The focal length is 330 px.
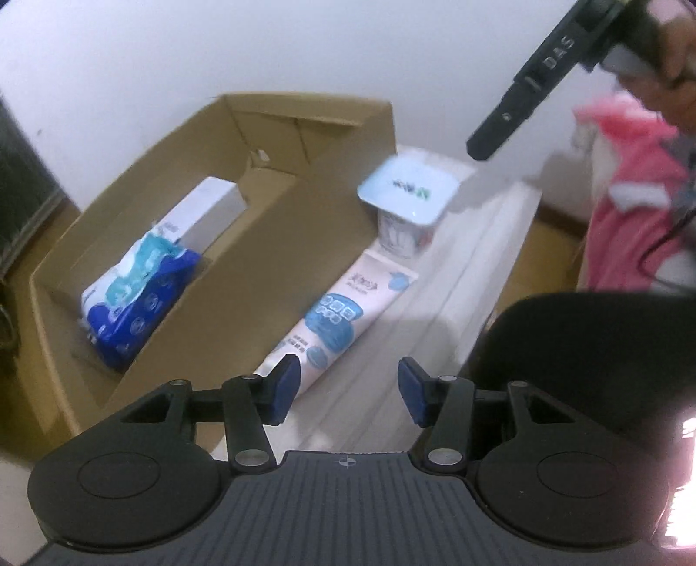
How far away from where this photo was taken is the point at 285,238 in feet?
0.68

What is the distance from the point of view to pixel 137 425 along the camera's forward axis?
0.220 ft

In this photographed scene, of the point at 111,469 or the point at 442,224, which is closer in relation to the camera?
the point at 111,469

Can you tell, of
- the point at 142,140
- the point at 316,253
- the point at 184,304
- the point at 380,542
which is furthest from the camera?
the point at 142,140

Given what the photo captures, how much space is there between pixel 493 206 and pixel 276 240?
0.21 m

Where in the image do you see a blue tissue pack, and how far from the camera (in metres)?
[135, 288], 0.256 metres

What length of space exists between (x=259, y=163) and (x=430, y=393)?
1.207ft

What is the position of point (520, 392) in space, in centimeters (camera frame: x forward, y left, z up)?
(9.0, -5.1, -2.7)

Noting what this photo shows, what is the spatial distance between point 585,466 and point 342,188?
21.6cm

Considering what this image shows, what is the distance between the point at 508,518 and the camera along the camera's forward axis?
44 mm

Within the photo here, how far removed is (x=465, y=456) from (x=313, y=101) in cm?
28.4

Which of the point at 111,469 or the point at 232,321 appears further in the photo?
the point at 232,321

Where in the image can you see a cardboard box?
[279,244]

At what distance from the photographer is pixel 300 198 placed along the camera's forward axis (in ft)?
0.66

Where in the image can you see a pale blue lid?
(409, 192)

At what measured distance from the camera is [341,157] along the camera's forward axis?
0.21 m

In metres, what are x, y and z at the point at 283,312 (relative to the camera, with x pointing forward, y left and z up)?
(0.235, 0.048, -0.007)

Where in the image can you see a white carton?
(205, 213)

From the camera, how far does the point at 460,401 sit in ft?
0.30

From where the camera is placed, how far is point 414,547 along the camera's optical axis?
0.04m

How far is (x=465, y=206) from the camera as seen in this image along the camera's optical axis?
29.3 cm
